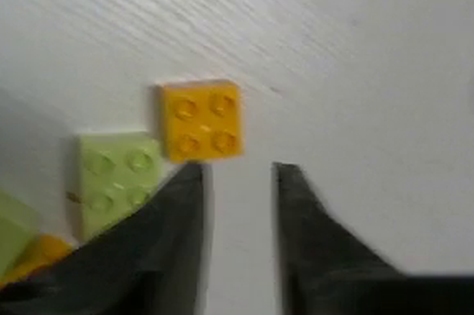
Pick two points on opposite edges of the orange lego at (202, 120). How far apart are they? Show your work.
Real size ≈ 3.3 cm
Edges: (163, 124), (240, 118)
Size in the image = √((240 - 163)² + (124 - 118)²) = 77 px
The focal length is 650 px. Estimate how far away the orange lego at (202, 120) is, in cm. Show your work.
Depth = focal length × real size / size in the image = 650 × 3.3 / 77 = 27.9 cm
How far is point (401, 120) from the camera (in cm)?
32.9
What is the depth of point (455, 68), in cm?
33.5
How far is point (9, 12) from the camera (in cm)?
25.5
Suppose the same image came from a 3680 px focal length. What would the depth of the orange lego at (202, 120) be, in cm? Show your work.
Depth = focal length × real size / size in the image = 3680 × 3.3 / 77 = 157.7 cm
